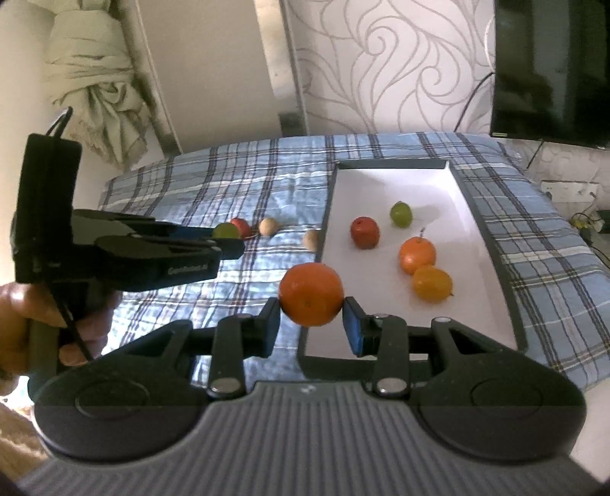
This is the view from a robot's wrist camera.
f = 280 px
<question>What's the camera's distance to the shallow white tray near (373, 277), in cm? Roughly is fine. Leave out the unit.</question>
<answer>28</answer>
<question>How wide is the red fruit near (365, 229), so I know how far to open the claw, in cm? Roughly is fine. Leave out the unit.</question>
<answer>3</answer>
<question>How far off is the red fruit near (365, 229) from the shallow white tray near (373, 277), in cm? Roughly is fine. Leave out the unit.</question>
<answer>5</answer>
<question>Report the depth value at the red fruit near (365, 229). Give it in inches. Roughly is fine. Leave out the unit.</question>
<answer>12</answer>
